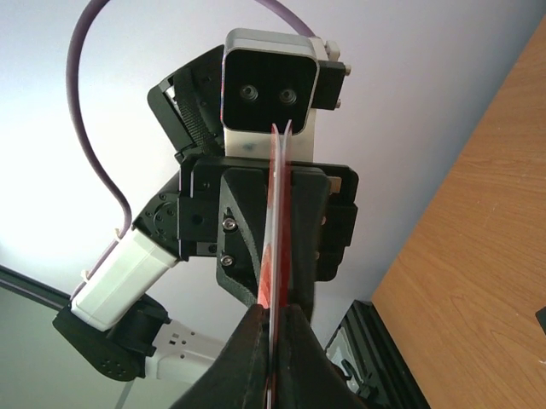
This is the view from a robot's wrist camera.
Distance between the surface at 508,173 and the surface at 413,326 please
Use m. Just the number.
0.258
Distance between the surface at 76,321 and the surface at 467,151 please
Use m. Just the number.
0.645
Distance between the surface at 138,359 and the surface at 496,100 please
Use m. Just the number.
0.677
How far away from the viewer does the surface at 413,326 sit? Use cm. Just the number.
50.0
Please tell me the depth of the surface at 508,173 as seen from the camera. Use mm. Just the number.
455
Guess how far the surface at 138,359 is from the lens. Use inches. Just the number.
16.1
